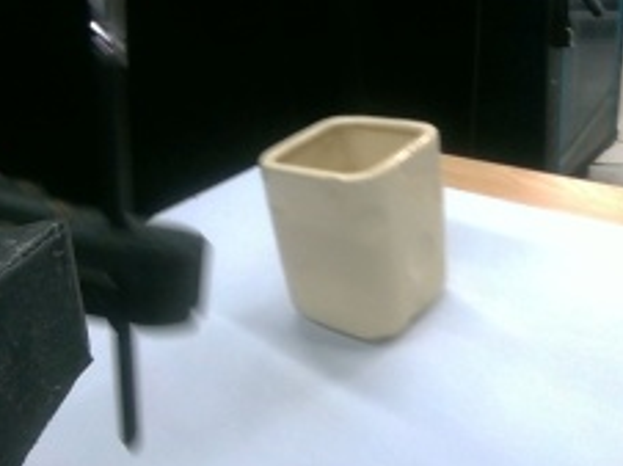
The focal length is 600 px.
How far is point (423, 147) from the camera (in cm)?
31.8
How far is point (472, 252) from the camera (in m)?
0.423
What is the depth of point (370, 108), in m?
1.596
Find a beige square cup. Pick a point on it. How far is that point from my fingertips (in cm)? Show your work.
Where the fingertips would meet: pixel (385, 288), depth: about 11.2 cm
Beige square cup: pixel (348, 277), depth: about 32.6 cm
Forward = object depth - fingertip depth = 32.6 - 11.2 = 21.4 cm
Right of the fingertips: about -0.3 cm
Down from the fingertips: about 0.6 cm
Distance = sqrt(forward^2 + right^2 + down^2) = sqrt(21.4^2 + (-0.3)^2 + 0.6^2) = 21.4 cm
